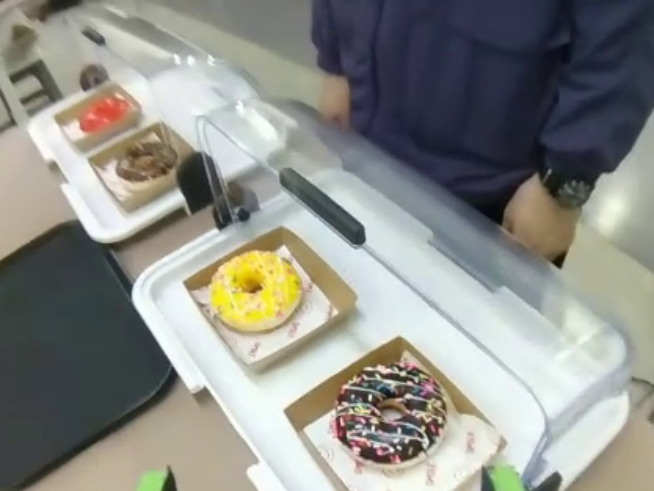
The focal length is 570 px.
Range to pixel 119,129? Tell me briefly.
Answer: I'd say 0.863 metres.
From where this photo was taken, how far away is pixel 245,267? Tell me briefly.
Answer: Looks like 0.578 metres.
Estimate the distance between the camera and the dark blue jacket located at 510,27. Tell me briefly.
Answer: Roughly 0.541 metres.
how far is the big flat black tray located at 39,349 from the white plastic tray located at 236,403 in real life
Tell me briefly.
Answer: They're about 0.261 metres apart.
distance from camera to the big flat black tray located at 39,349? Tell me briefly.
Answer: About 0.582 metres from the camera.
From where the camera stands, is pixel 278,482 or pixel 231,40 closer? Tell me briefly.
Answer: pixel 278,482
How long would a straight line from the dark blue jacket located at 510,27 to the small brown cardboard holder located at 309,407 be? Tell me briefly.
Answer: 0.427 metres
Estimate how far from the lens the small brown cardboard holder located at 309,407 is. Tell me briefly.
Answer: 0.472 metres.
